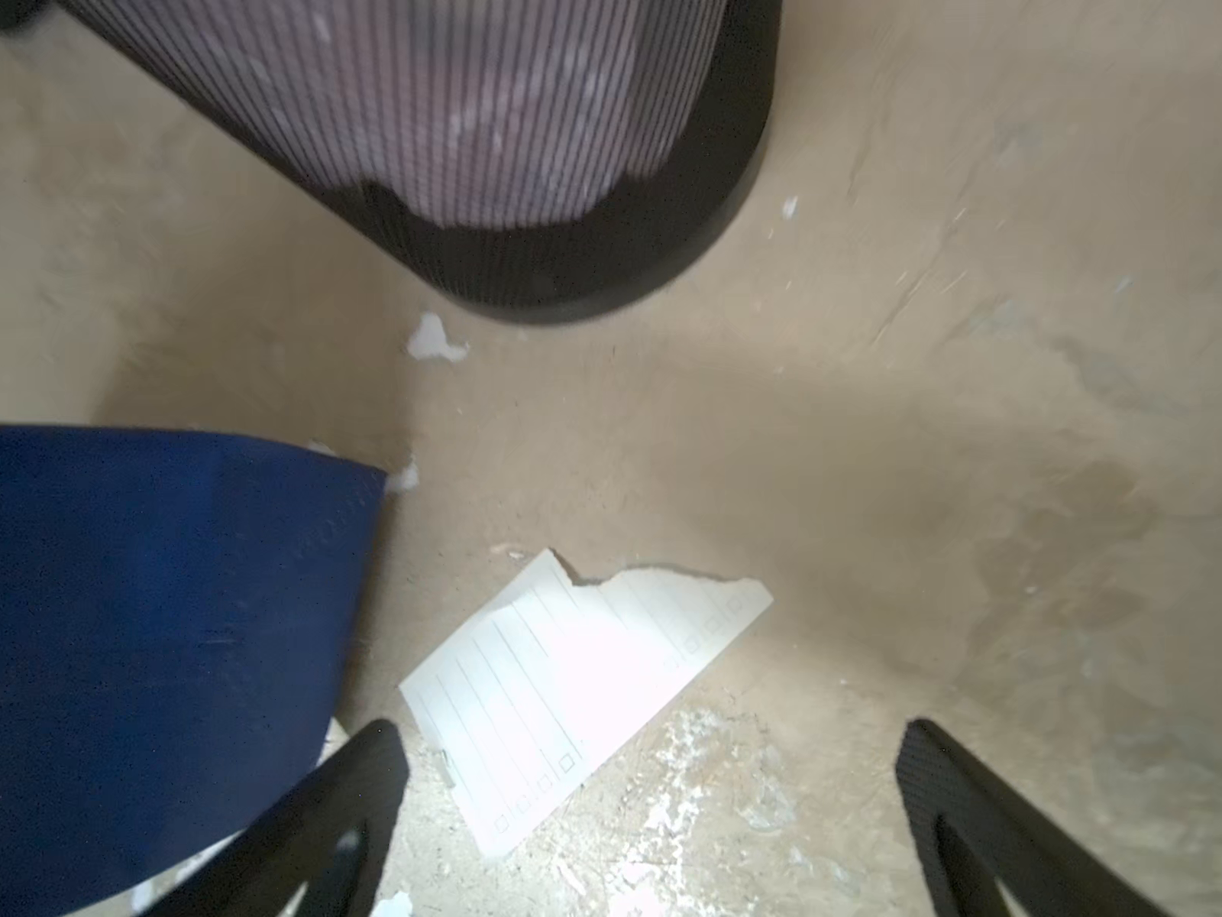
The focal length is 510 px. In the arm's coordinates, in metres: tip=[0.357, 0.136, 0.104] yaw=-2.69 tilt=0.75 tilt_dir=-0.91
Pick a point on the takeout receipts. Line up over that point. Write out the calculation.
Takeout receipts: at (577, 691)
Going straight down, the gripper lands at: (699, 684)
Error right in the picture ≈ -0.045 m
Error up in the picture ≈ -0.004 m
Picture right, in the arm's axes = (cos(yaw), sin(yaw)) = (cos(-2.69), sin(-2.69)) = (-0.900, -0.436)
Picture up, in the arm's axes = (-sin(yaw), cos(yaw)) = (0.436, -0.900)
Move = error right × picture right + error up × picture up = -0.045 × (-0.900, -0.436) + (-0.004) × (0.436, -0.900) = (0.039, 0.023) m
New position = tip + move = (0.357, 0.136) + (0.039, 0.023) = (0.396, 0.159) m
Distance to move = √(0.039² + 0.023²) = 0.045 m
Lined up to begin with (within 0.02 m)? 0.045 ≥ 0.02, so no
